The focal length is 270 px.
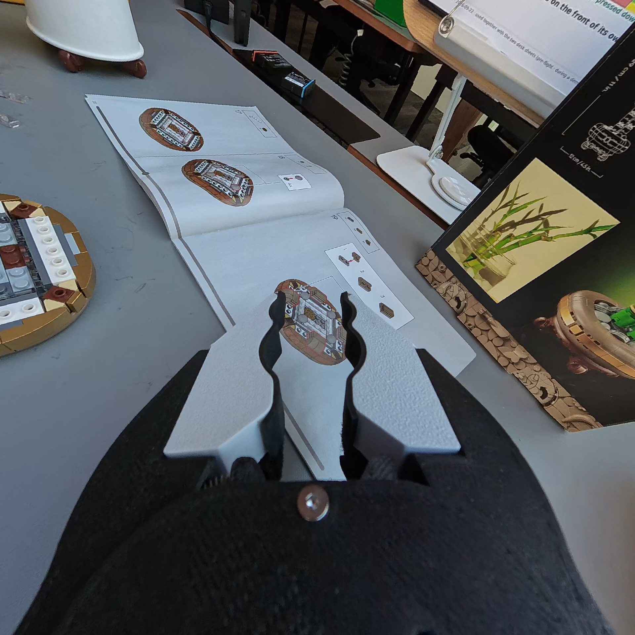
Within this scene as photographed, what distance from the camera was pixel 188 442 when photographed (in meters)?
0.07

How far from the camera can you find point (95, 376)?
134mm

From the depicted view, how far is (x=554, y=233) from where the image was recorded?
18.2 centimetres

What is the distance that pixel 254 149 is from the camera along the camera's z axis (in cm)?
28.8

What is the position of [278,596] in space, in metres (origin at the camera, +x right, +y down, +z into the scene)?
(-0.006, 0.042, 0.040)

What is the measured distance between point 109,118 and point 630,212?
393 millimetres

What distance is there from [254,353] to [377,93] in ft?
12.42

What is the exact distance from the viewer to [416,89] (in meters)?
3.65

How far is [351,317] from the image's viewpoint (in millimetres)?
117

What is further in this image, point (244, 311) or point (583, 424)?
point (583, 424)

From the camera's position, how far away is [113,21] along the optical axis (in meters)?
0.24

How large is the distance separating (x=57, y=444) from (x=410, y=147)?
535mm

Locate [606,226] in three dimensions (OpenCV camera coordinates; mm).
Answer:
(176, -55, 162)

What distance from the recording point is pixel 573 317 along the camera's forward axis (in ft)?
0.62

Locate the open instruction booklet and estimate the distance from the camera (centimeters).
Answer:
(240,213), 21.5 centimeters

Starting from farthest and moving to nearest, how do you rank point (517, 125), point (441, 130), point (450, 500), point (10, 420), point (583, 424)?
point (517, 125) → point (441, 130) → point (583, 424) → point (10, 420) → point (450, 500)

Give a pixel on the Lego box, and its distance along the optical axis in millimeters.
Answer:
(549, 257), 188 millimeters

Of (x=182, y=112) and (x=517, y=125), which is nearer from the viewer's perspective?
(x=182, y=112)

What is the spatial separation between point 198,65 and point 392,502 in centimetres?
50.0
